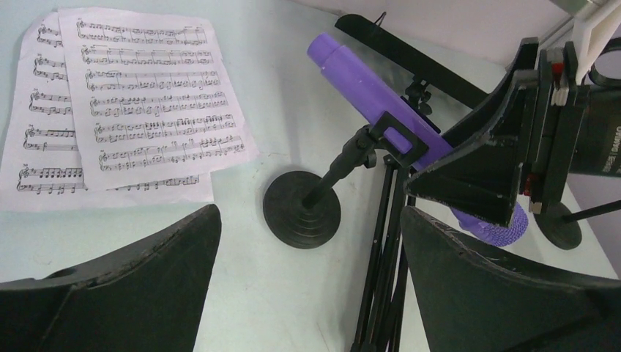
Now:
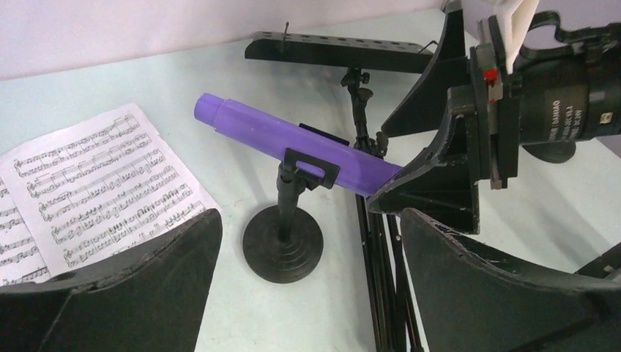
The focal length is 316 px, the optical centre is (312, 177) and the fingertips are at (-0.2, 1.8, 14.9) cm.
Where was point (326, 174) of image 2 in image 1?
[411, 151]
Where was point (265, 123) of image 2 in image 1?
[373, 81]
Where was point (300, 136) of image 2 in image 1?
[402, 106]
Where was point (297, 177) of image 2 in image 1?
[373, 146]
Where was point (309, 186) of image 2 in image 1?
[368, 164]
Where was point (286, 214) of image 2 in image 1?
[329, 180]
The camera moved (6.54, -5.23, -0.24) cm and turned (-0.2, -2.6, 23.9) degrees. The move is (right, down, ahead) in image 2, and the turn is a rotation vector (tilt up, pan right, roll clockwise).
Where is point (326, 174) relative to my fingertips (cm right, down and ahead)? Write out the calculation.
In image 1: (411, 151)
Lens distortion: small
Corrected for the turn = (411, 151) rotated by (0.2, 2.6, -23.9) degrees = (407, 108)
Disparity in x = 407 − 326 = 81 px
Pixels from centre = 407 − 312 = 95 px
Depth = (focal length × move right − pixels from centre × move ahead) ÷ disparity = (316 × 6.54 − 95 × (-0.24)) ÷ 81 = (2066.64 − (-22.8)) ÷ 81 = 2089.44 ÷ 81 = 25.8 cm
Right of the camera = (x − centre x) × depth ÷ focal length = (326 − 312) × 25.8 ÷ 316 = 1.1 cm
Down from the camera = (y − centre y) × depth ÷ focal length = (174 − 177) × 25.8 ÷ 316 = -0.2 cm
From the fingertips = (right, down, depth) − fingertips = (1.1, -0.2, 25.8) − (-0.2, 1.8, 14.9) = (1.3, -2.0, 10.9) cm
Would the fingertips close on that exact spot? no
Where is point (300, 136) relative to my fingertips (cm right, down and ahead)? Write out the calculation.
In image 1: (402, 106)
Lens distortion: small
Corrected for the turn = (402, 106) rotated by (0.2, 2.6, -23.9) degrees = (380, 70)
Disparity in x = 380 − 300 = 80 px
Pixels from centre = 380 − 312 = 68 px
Depth = (focal length × move right − pixels from centre × move ahead) ÷ disparity = (316 × 6.54 − 68 × (-0.24)) ÷ 80 = (2066.64 − (-16.32)) ÷ 80 = 2082.96 ÷ 80 = 26.0 cm
Right of the camera = (x − centre x) × depth ÷ focal length = (300 − 312) × 26.0 ÷ 316 = -1.0 cm
Down from the camera = (y − centre y) × depth ÷ focal length = (136 − 177) × 26.0 ÷ 316 = -3.4 cm
From the fingertips = (right, down, depth) − fingertips = (-1.0, -3.4, 26.0) − (-0.2, 1.8, 14.9) = (-0.8, -5.2, 11.1) cm
Would the fingertips close on that exact spot? no
